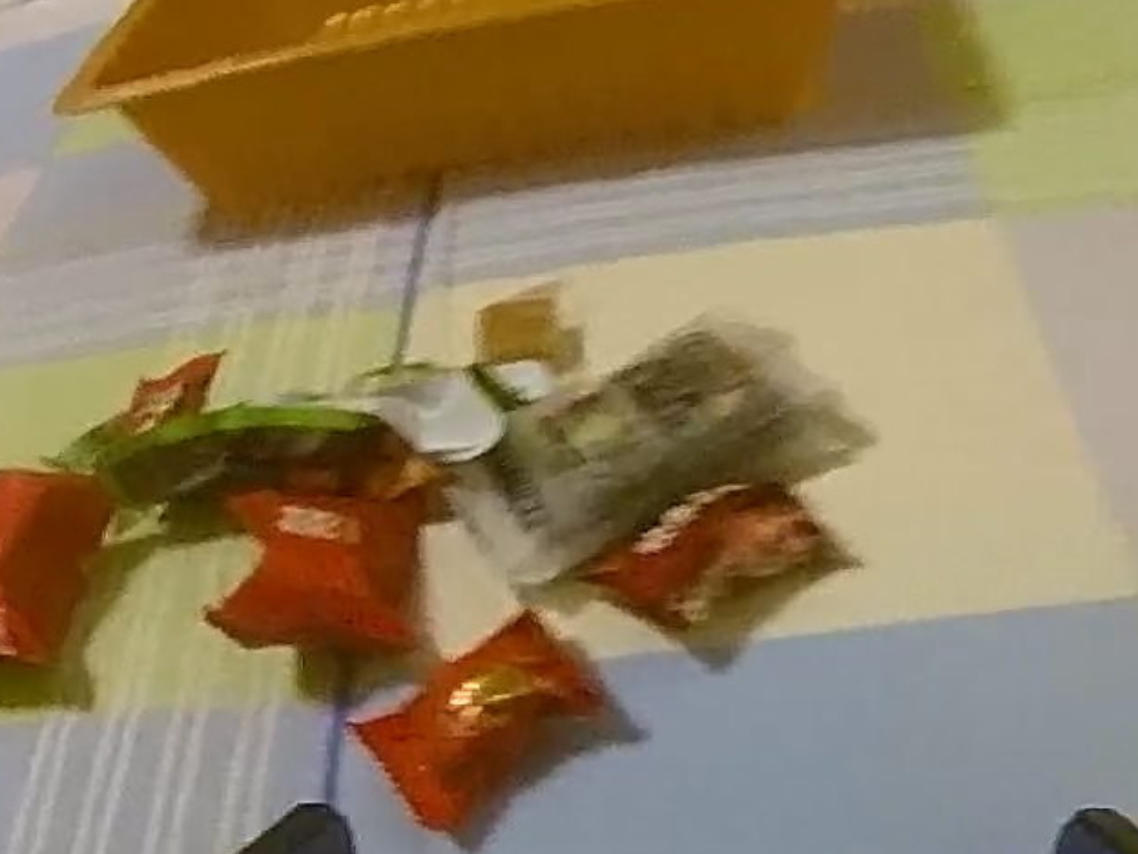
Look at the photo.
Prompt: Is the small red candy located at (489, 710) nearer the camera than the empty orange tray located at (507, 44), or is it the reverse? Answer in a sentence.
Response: The small red candy located at (489, 710) and the empty orange tray located at (507, 44) differ in depth, and the closer of them is the small red candy.

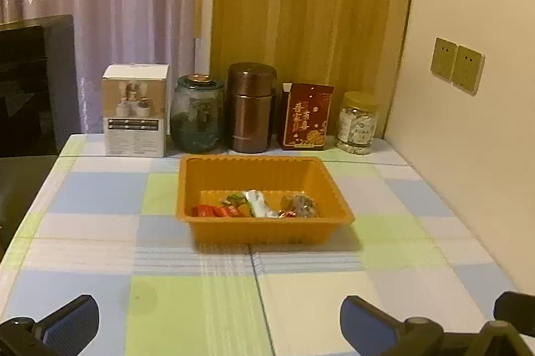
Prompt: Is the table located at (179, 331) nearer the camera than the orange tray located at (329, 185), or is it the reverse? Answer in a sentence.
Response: The table located at (179, 331) and the orange tray located at (329, 185) differ in depth, and the closer of them is the table.

